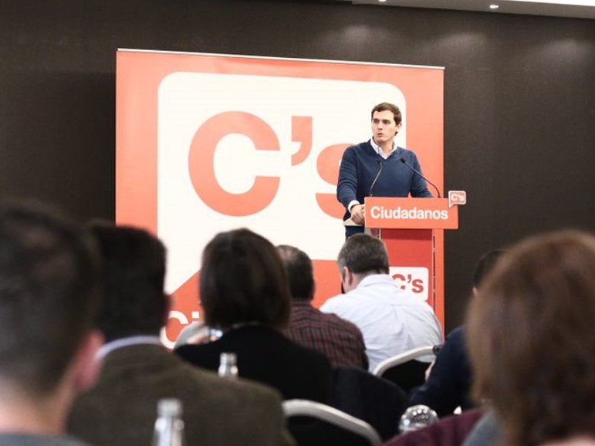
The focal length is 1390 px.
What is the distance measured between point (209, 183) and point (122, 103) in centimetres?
93

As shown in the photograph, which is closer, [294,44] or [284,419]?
[284,419]

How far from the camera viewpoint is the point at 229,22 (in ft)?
37.8

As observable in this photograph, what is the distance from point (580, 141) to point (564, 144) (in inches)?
7.0

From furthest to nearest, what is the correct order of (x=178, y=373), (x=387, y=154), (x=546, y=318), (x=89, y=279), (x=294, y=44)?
(x=294, y=44)
(x=387, y=154)
(x=178, y=373)
(x=546, y=318)
(x=89, y=279)

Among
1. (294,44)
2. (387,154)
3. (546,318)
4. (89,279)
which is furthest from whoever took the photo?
(294,44)

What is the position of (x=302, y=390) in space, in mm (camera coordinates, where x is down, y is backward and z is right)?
(443, -3661, 14)

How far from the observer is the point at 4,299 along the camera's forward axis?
1.38m

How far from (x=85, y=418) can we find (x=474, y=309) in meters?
0.97

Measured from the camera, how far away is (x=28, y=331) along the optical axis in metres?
1.37

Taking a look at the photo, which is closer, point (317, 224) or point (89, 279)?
point (89, 279)

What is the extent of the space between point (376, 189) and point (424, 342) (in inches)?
158

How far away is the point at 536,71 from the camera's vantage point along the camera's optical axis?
41.7ft

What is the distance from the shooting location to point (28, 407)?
1369mm

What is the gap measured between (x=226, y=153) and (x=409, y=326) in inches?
199

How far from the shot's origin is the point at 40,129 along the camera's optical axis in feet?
36.1

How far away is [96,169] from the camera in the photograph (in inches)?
442

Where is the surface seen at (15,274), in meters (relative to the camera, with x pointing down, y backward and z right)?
(0.05, -1.38, -0.28)

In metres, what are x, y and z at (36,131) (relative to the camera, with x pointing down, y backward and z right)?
(-0.73, -11.01, -2.08)

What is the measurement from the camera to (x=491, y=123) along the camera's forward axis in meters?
12.5

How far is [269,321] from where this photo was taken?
3708 mm

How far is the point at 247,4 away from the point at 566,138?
10.9 ft

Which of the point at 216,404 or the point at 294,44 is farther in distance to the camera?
the point at 294,44
